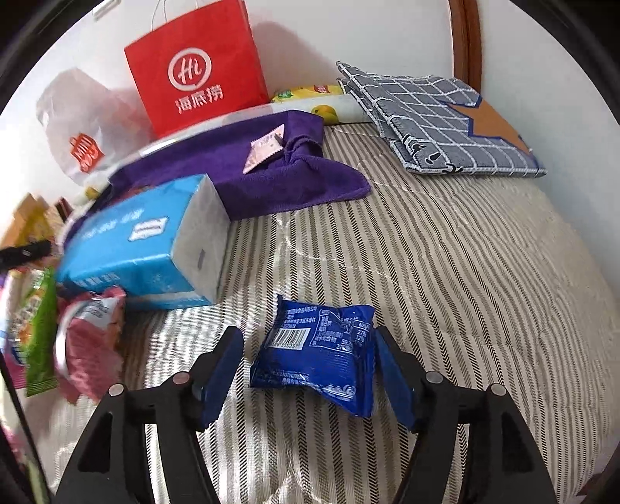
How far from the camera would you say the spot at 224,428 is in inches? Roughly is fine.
That's 4 in.
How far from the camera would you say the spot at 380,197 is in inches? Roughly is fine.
That's 8 in.
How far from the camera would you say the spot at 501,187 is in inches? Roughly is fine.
That's 8 in.
